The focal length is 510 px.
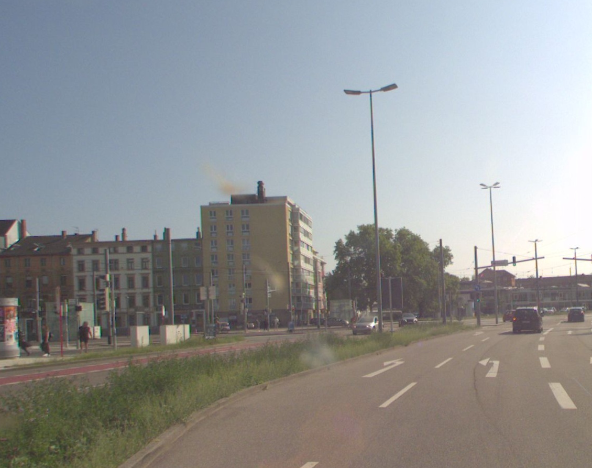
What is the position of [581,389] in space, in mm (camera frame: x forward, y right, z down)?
(8218, 5219, 2801)

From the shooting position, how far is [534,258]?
135 feet

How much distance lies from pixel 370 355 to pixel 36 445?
12.7m

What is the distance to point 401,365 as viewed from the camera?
1446cm

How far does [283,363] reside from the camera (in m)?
12.4

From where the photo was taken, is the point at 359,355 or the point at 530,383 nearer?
the point at 530,383

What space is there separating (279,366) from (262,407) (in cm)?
354

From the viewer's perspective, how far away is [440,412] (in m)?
7.12

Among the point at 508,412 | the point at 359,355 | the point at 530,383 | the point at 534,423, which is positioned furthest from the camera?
the point at 359,355

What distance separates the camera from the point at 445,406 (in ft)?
24.5

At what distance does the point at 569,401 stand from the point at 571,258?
1483 inches

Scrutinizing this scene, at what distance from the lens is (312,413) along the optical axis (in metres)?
7.73

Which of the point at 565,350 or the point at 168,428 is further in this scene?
the point at 565,350

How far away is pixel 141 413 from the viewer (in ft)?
24.1

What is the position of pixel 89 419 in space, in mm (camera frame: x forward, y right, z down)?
(7433, -2553, 2413)

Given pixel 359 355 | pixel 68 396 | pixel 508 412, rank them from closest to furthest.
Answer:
1. pixel 508 412
2. pixel 68 396
3. pixel 359 355

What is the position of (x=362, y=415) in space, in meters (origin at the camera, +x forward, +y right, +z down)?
(7.30, 0.95, 2.62)

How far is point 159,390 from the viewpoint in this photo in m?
8.97

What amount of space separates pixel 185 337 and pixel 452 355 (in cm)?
1863

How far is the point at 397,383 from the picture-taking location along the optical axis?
10616mm

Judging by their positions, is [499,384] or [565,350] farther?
[565,350]

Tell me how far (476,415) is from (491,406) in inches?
24.6

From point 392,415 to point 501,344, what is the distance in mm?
15532
